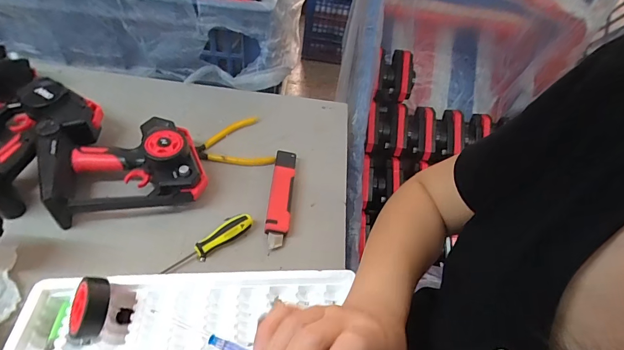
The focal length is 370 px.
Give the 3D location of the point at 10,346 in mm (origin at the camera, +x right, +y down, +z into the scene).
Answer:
(-289, 165, 352)

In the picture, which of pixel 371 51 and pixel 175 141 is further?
pixel 371 51

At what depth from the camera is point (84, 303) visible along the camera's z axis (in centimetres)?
36.2

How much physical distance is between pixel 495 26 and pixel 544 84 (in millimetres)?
222

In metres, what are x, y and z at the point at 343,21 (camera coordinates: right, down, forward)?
(0.174, -0.837, 2.003)

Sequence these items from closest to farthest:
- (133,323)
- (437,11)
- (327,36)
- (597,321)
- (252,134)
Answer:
(597,321) < (133,323) < (252,134) < (437,11) < (327,36)

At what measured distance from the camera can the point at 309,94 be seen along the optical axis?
1998 mm

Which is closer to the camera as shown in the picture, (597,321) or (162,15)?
(597,321)

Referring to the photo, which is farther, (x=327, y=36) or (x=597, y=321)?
(x=327, y=36)

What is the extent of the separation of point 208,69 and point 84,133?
0.896ft

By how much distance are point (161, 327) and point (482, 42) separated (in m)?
1.14

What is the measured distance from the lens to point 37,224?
1.570ft

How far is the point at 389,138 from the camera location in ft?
3.24

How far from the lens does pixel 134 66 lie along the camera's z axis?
29.21 inches

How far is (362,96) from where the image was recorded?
28.07 inches

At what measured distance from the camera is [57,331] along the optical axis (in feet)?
1.20

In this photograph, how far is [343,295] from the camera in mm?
438

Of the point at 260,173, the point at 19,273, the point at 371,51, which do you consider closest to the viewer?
the point at 19,273

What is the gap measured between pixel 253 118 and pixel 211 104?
91 millimetres

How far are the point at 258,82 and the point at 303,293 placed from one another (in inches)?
17.29

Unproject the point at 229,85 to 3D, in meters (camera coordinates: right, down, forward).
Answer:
(-0.162, -0.176, 0.718)

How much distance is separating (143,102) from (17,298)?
0.37m

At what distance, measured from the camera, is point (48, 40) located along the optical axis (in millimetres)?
707
